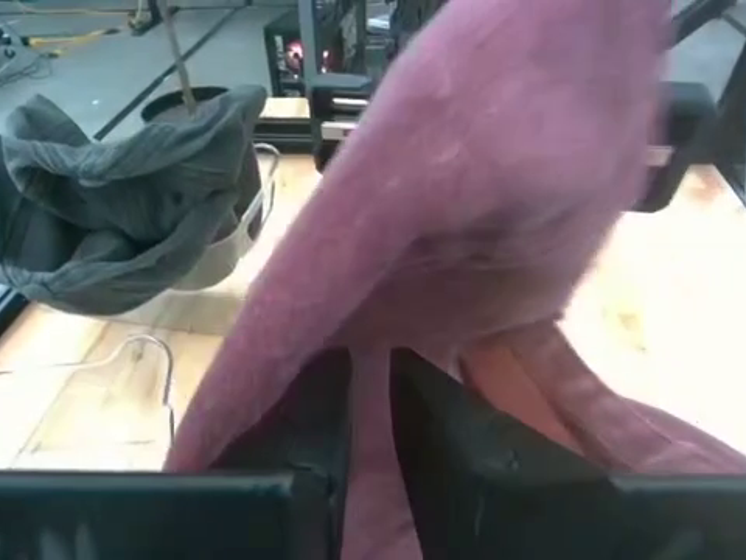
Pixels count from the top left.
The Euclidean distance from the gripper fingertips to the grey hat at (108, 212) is 28.3 centimeters.
